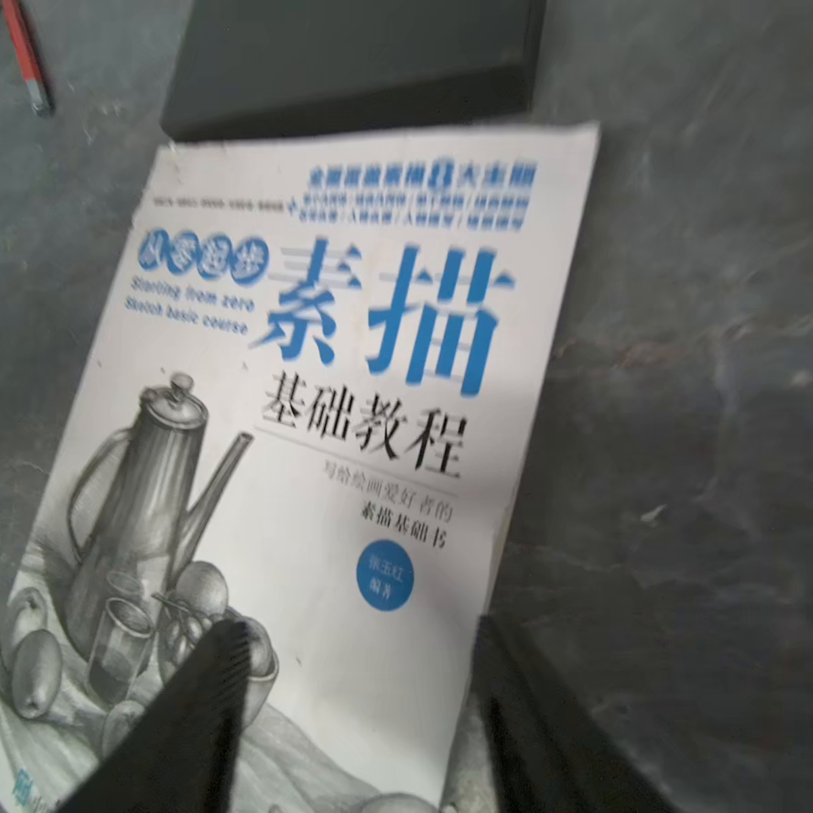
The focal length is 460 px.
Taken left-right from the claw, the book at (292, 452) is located 2.5 centimetres to the left.
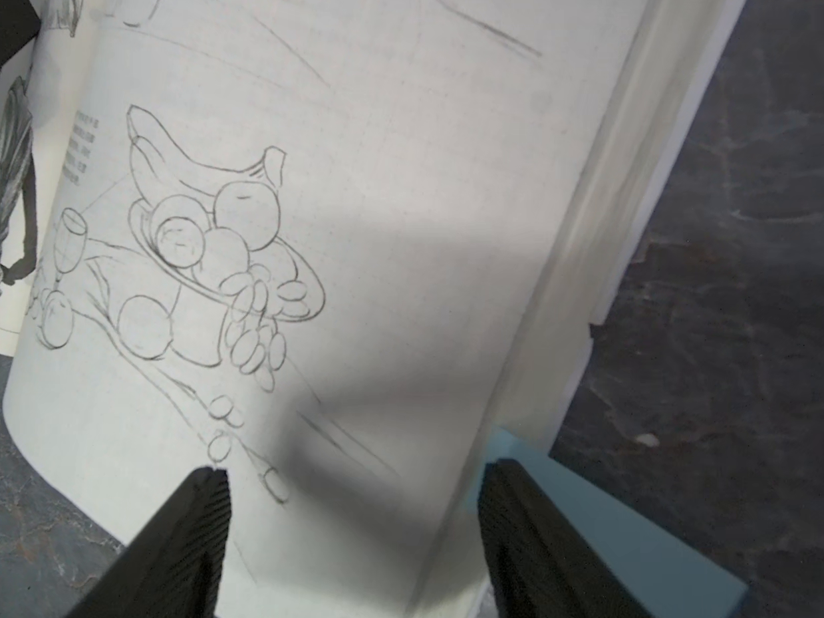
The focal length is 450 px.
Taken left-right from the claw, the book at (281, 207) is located 2.0 centimetres to the left.
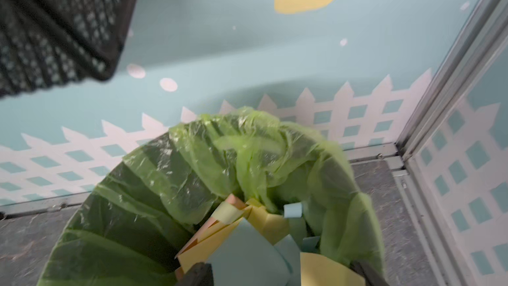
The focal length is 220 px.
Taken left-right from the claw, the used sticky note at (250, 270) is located 3.0 centimetres to the left.
